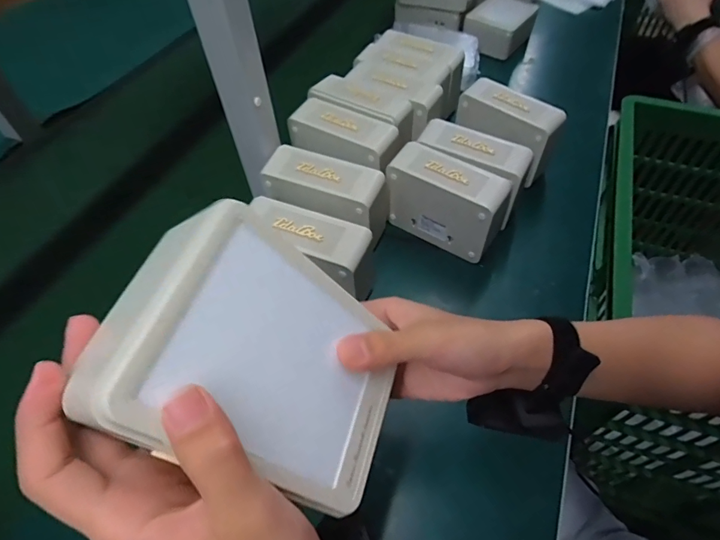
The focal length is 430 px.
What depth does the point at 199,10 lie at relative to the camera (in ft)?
1.292

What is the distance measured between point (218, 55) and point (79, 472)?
1.246ft

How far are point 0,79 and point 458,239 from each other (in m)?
0.683

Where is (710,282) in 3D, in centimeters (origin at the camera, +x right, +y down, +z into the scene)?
(59.8, 2.1, 69.4)

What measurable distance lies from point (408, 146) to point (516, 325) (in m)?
0.306

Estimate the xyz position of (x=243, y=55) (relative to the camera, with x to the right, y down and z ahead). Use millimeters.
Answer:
(-112, -208, 424)

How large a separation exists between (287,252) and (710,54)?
0.883 m

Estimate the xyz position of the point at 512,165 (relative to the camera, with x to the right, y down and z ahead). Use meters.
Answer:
(0.178, -0.122, 0.490)

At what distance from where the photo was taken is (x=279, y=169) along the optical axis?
49.2cm

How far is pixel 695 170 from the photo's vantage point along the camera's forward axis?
66.4 centimetres

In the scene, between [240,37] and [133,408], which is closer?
[133,408]

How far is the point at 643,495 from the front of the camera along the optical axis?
64.3cm

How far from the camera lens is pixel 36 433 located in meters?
0.166

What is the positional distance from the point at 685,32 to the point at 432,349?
881mm

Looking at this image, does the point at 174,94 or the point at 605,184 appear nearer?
the point at 605,184

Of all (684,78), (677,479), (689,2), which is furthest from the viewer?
(684,78)

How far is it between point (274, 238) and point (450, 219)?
1.081 feet

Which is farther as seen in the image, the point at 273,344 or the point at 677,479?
the point at 677,479

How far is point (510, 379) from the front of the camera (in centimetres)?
27.6

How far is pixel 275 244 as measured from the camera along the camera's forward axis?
0.691 feet

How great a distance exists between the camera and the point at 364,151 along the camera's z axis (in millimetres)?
521

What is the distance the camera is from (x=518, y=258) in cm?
54.7

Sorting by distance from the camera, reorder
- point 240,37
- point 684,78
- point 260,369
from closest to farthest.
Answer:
point 260,369, point 240,37, point 684,78
